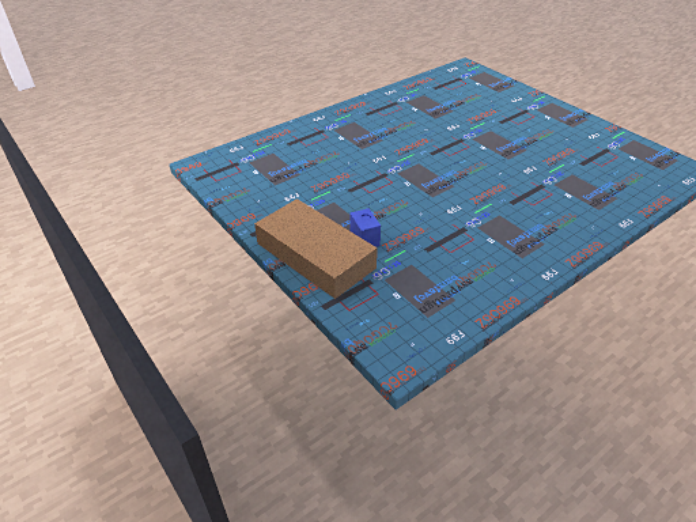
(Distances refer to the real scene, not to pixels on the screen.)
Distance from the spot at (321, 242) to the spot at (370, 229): 11 centimetres
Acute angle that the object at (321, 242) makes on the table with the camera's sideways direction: 44 deg
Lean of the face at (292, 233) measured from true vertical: 90 deg
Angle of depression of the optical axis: 43 deg
